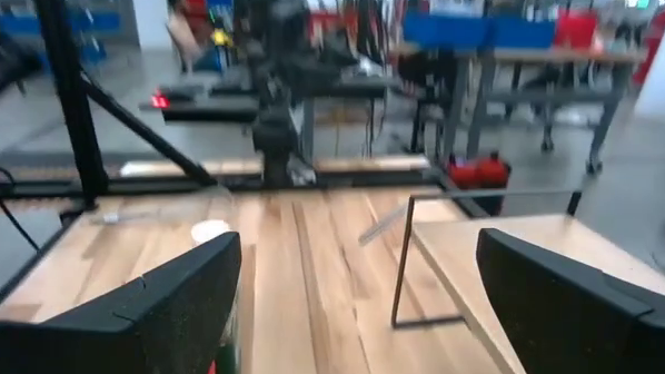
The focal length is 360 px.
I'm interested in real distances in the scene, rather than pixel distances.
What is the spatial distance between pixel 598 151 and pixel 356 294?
3.734 m

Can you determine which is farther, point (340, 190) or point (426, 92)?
point (426, 92)

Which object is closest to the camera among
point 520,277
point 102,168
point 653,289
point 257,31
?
point 520,277

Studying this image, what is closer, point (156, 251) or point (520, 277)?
point (520, 277)

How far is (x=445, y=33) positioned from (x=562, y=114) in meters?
1.781

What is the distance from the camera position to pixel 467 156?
2.305 meters

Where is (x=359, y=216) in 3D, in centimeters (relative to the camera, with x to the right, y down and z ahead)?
(5.2, 5.7, 70.0)

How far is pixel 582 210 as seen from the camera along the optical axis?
8.230 ft

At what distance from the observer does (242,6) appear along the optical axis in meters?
0.553

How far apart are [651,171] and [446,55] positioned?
2278 mm

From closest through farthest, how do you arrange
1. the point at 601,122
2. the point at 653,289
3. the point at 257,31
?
the point at 653,289
the point at 257,31
the point at 601,122

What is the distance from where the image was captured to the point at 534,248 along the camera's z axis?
0.297 feet

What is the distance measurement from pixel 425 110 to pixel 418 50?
0.595 meters

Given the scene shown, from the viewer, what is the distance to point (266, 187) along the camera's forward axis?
78.3 cm

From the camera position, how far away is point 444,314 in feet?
1.556

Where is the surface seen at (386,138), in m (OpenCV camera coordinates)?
(0.508, -0.459, 3.436)

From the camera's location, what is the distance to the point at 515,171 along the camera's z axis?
310.0cm

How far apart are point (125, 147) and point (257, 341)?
3.041 metres

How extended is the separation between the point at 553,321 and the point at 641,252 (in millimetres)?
2678

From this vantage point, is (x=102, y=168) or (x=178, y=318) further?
(x=102, y=168)

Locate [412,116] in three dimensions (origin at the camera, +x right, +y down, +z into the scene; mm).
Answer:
(684, -610, 3129)

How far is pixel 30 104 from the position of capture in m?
4.502

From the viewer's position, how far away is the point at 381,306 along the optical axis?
0.483 meters
